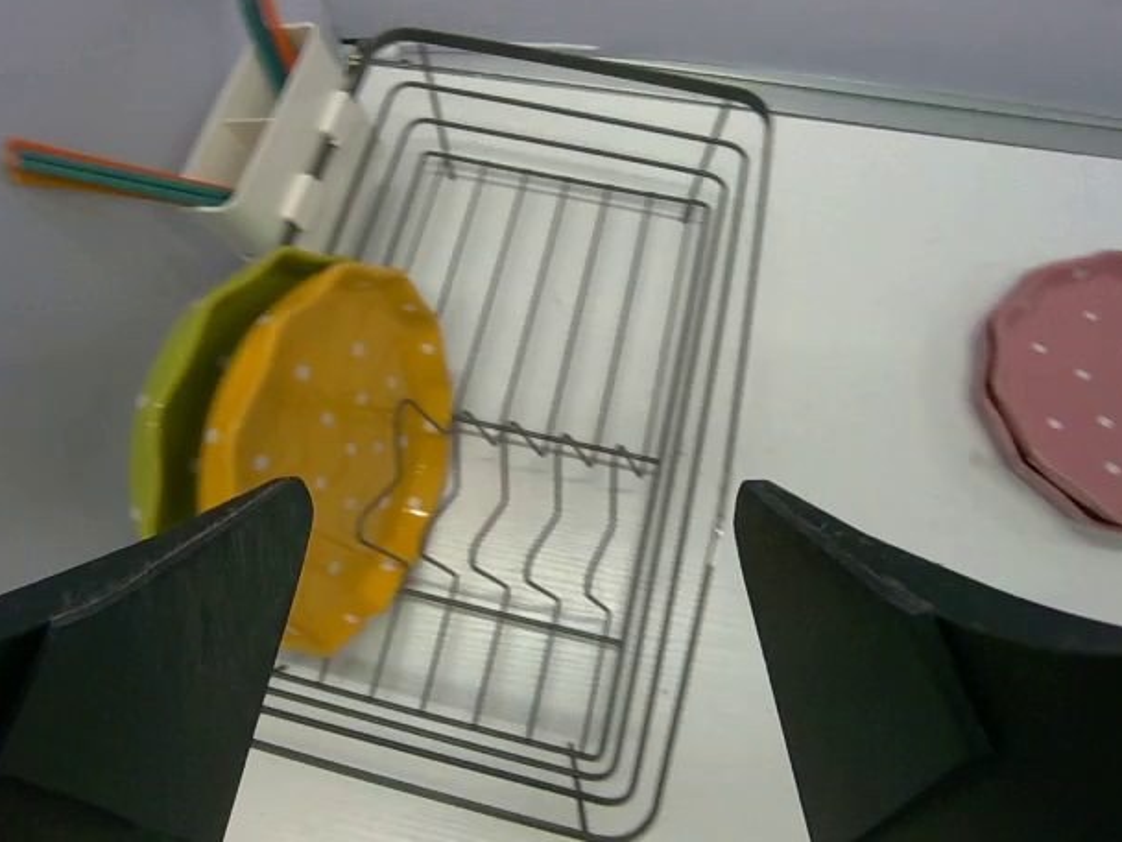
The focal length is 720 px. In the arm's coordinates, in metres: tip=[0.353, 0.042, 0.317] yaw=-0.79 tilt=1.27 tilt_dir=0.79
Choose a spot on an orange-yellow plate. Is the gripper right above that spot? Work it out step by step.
Orange-yellow plate: pixel (325, 418)
Spot straight below the gripper: (552, 629)
Error right in the image ≈ -0.108 m
Error up in the image ≈ 0.089 m
Image right, in the arm's axes = (cos(yaw), sin(yaw)) = (cos(-0.79), sin(-0.79)) = (0.704, -0.710)
Image up, in the arm's axes = (-sin(yaw), cos(yaw)) = (0.710, 0.704)
Move = error right × image right + error up × image up = -0.108 × (0.704, -0.710) + 0.089 × (0.710, 0.704) = (-0.013, 0.139) m
Goal = tip + move = (0.353, 0.042) + (-0.013, 0.139) = (0.340, 0.181) m
Distance to move = √((-0.013)² + 0.139²) = 0.140 m
Lined up (within 0.02 m)? 0.140 ≥ 0.02, so no
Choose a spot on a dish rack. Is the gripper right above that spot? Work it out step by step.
Dish rack: pixel (722, 364)
Spot straight below the gripper: (552, 629)
Error right in the image ≈ 0.114 m
Error up in the image ≈ 0.172 m
Image right, in the arm's axes = (cos(yaw), sin(yaw)) = (cos(-0.79), sin(-0.79)) = (0.704, -0.710)
Image up, in the arm's axes = (-sin(yaw), cos(yaw)) = (0.710, 0.704)
Move = error right × image right + error up × image up = 0.114 × (0.704, -0.710) + 0.172 × (0.710, 0.704) = (0.202, 0.040) m
Goal = tip + move = (0.353, 0.042) + (0.202, 0.040) = (0.555, 0.082) m
Distance to move = √(0.202² + 0.040²) = 0.206 m
Lined up (within 0.02 m)? 0.206 ≥ 0.02, so no
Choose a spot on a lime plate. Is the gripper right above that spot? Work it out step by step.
Lime plate: pixel (165, 429)
Spot straight below the gripper: (552, 629)
Error right in the image ≈ -0.147 m
Error up in the image ≈ 0.057 m
Image right, in the arm's axes = (cos(yaw), sin(yaw)) = (cos(-0.79), sin(-0.79)) = (0.704, -0.710)
Image up, in the arm's axes = (-sin(yaw), cos(yaw)) = (0.710, 0.704)
Move = error right × image right + error up × image up = -0.147 × (0.704, -0.710) + 0.057 × (0.710, 0.704) = (-0.063, 0.144) m
Goal = tip + move = (0.353, 0.042) + (-0.063, 0.144) = (0.290, 0.186) m
Distance to move = √((-0.063)² + 0.144²) = 0.157 m
Lined up (within 0.02 m)? 0.157 ≥ 0.02, so no
